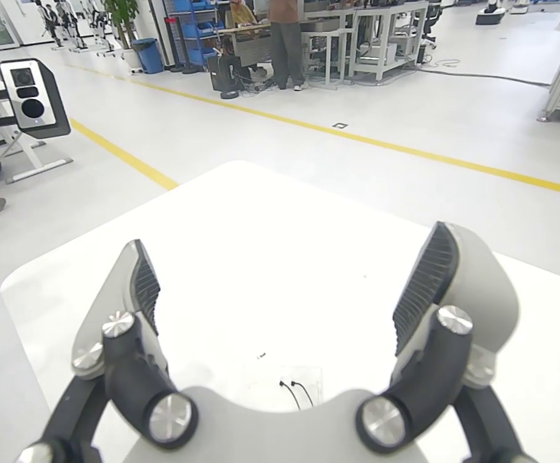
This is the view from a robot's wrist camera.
How far away from the viewer does the point at (272,393) sit in m? Return JSON.
Answer: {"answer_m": 0.34}
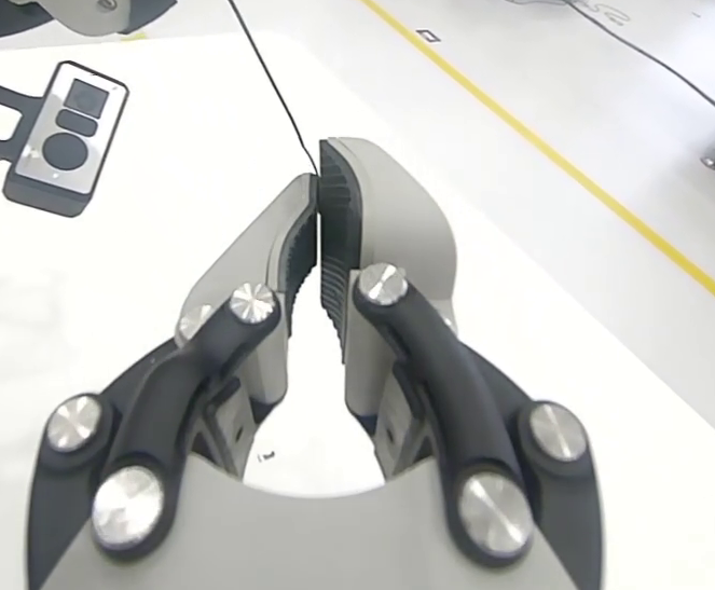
How far away from the viewer does the point at (464,11) sit in m? Return JSON.
Answer: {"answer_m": 2.91}
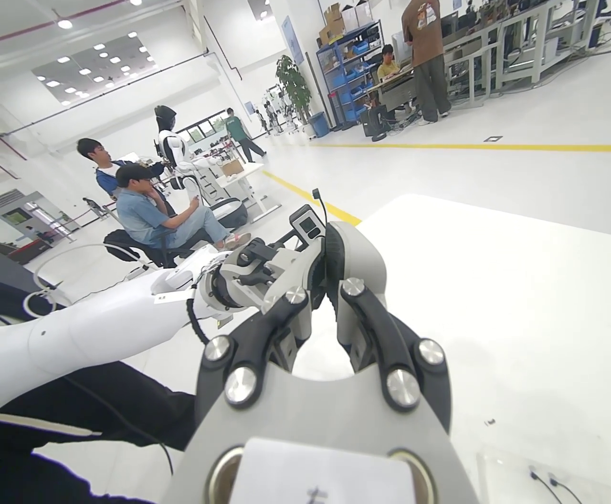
How far away from the viewer does the point at (214,130) sit in m? Return JSON.
Answer: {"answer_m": 5.62}
